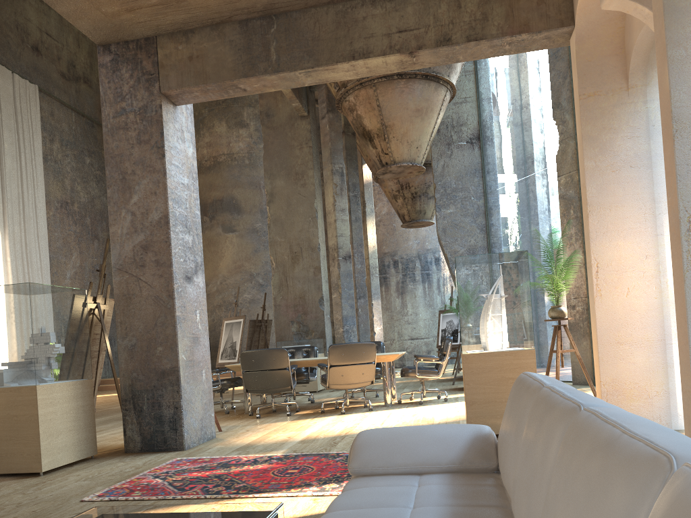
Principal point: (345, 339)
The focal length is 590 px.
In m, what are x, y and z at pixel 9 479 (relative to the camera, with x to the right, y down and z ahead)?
(-2.65, 1.11, 4.68)

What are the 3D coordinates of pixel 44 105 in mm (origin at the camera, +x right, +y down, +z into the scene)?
(-8661, -6718, 17046)

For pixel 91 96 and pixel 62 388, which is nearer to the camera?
pixel 62 388

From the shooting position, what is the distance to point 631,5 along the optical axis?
3933mm

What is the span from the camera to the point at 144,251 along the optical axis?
5526 mm

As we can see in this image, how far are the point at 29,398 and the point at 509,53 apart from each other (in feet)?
16.3

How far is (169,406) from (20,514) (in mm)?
2019

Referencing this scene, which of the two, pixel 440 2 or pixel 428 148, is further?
pixel 428 148

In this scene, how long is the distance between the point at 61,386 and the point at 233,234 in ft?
49.4

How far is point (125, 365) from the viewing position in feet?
18.3

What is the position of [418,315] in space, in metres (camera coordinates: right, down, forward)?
(2.26, -0.72, 18.46)

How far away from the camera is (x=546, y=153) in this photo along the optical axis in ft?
46.0

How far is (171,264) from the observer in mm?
5477

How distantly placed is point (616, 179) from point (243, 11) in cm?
350

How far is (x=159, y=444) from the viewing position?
18.1 feet

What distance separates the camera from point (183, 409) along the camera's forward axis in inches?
216

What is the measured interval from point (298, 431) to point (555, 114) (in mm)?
6451

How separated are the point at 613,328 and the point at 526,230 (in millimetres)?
40817

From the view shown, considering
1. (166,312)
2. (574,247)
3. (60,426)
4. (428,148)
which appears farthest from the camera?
(428,148)

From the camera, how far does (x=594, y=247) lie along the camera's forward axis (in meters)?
4.86

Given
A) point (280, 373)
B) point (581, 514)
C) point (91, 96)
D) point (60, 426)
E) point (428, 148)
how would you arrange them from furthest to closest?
point (91, 96)
point (428, 148)
point (280, 373)
point (60, 426)
point (581, 514)

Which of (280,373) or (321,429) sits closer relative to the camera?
(321,429)

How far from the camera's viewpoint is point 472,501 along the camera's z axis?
1.81 m
